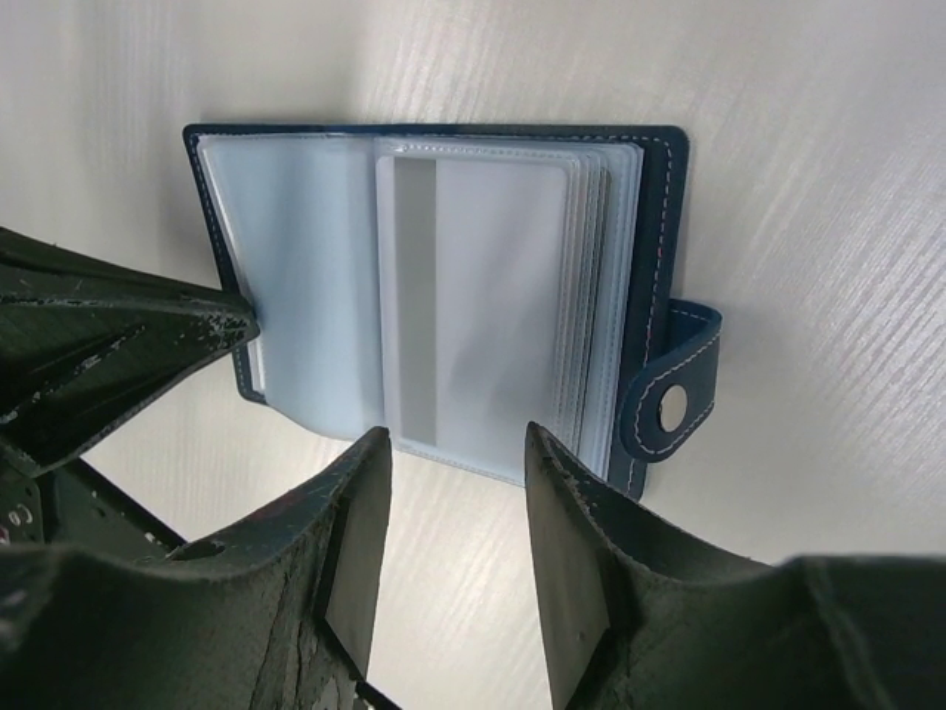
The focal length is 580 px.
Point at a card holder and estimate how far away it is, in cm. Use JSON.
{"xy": [451, 281], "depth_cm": 16.4}
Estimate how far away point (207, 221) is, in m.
0.206
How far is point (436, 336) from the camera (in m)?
0.172
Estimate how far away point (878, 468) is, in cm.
13.7
